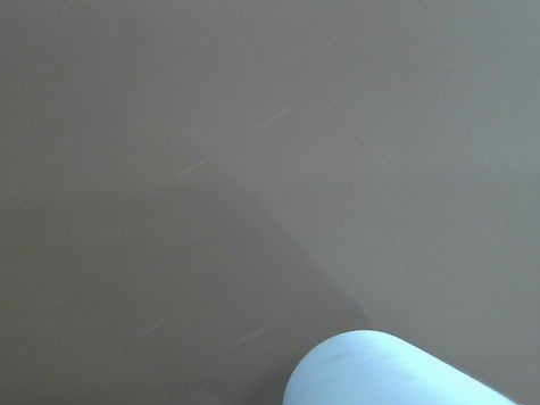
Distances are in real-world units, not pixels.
the spot at pixel 481,39 distance from the spot at pixel 471,356:
12.4 cm
the spot at pixel 194,278 depth value:
19.8 cm
farther of the spot at pixel 331,6 and the spot at pixel 471,356:
The spot at pixel 471,356
camera-to-spot at pixel 225,244 distance:
19.7 cm
